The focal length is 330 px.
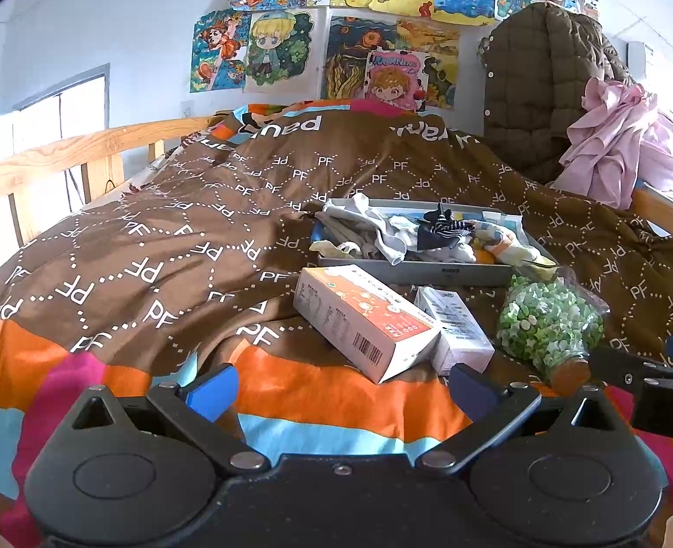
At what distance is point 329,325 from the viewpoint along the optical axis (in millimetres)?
297

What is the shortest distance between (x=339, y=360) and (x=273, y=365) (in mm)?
60

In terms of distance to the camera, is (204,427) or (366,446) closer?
(204,427)

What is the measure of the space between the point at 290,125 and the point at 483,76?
0.869 m

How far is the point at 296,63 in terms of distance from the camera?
1076 millimetres

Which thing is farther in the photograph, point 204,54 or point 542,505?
point 204,54

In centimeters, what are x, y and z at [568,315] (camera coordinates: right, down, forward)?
(25.4, 4.3, 28.9)

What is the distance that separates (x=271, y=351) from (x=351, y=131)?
662 millimetres

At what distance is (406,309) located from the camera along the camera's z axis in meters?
0.302

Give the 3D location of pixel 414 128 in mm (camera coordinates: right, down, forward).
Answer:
(199, -379, 772)

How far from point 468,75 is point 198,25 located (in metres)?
1.138

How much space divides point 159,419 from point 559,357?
316 mm

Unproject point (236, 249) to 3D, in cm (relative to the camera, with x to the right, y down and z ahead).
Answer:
(-12.2, -3.1, 38.5)

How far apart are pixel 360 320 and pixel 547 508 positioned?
0.232 meters

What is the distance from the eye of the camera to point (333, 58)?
1064 mm

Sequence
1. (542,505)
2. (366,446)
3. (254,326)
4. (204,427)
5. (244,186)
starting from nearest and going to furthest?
(542,505), (204,427), (366,446), (254,326), (244,186)

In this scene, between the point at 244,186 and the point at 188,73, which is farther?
the point at 188,73

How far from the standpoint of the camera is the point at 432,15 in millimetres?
943

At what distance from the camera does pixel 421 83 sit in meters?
1.088

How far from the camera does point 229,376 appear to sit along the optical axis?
12.9 centimetres

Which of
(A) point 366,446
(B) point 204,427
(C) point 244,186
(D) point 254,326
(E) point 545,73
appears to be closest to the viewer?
(B) point 204,427

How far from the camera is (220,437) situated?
0.066 metres

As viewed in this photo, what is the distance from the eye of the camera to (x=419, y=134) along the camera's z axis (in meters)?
0.767
